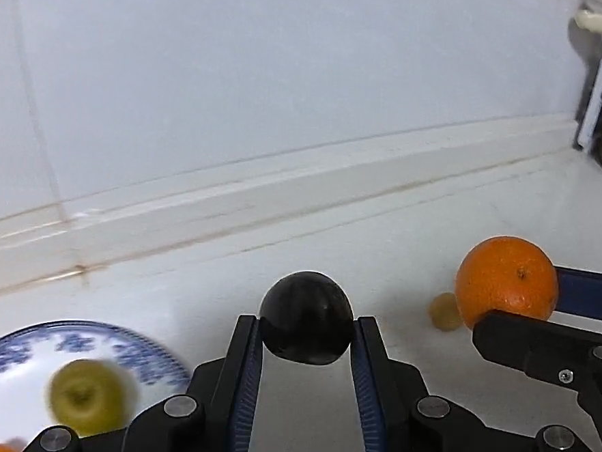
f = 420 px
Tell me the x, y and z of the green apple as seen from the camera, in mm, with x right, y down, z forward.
(-122, 96, 195)

